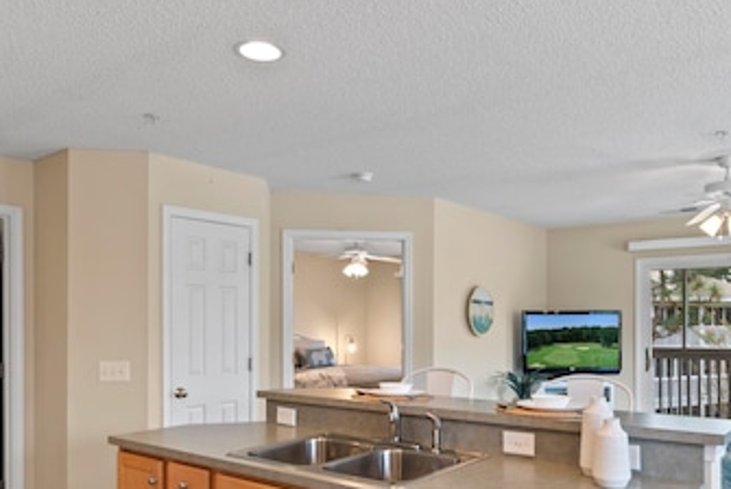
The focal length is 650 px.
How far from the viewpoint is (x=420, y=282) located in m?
5.42

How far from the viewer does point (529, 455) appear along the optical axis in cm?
231

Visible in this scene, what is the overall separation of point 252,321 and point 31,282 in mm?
1354

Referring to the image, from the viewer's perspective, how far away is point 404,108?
3254 millimetres

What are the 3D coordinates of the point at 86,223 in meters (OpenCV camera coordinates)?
(-1.63, -0.10, 4.08)

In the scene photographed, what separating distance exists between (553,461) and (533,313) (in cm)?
435

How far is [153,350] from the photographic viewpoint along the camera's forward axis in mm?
4101

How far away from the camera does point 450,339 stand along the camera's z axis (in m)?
5.58

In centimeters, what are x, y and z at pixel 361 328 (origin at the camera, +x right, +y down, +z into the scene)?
(-4, 141, 1073)

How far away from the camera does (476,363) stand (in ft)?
19.5

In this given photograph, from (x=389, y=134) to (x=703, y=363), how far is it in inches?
175

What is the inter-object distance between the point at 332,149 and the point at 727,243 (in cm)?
408

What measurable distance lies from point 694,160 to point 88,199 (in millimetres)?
3717

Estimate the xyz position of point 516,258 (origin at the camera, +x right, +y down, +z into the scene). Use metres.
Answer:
(1.56, 0.16, 6.59)

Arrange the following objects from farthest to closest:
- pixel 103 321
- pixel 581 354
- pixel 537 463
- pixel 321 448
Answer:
pixel 581 354 → pixel 103 321 → pixel 321 448 → pixel 537 463

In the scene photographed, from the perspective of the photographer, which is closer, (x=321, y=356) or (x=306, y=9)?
(x=306, y=9)

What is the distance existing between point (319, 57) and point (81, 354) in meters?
2.42

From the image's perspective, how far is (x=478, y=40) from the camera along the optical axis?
2.47m

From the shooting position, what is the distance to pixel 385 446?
2577 millimetres

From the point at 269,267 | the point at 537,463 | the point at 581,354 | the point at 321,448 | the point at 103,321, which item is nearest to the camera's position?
the point at 537,463

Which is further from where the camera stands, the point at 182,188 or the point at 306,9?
the point at 182,188

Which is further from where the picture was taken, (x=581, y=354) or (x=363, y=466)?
(x=581, y=354)

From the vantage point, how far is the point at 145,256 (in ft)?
13.5
